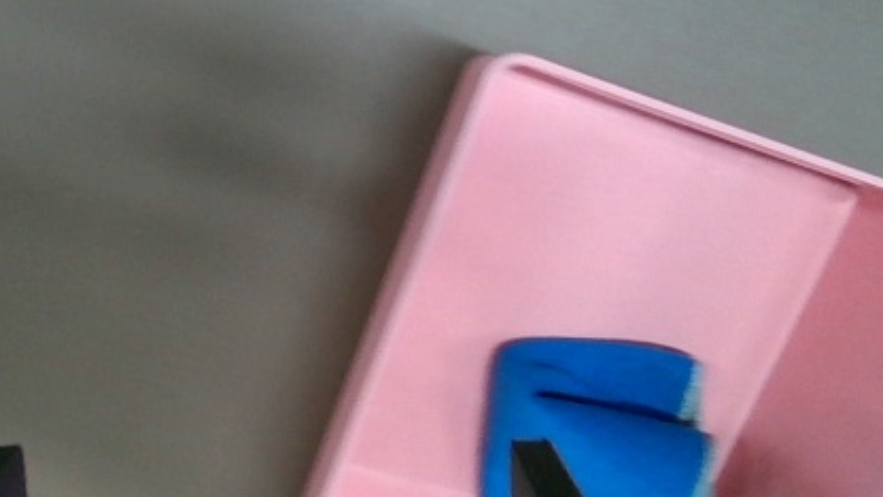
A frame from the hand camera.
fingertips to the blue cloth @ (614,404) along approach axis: 26.7 cm
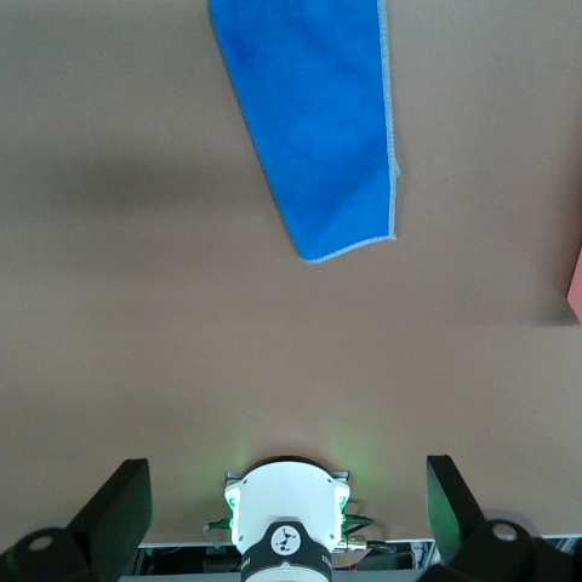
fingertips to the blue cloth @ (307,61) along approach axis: 24.6 cm
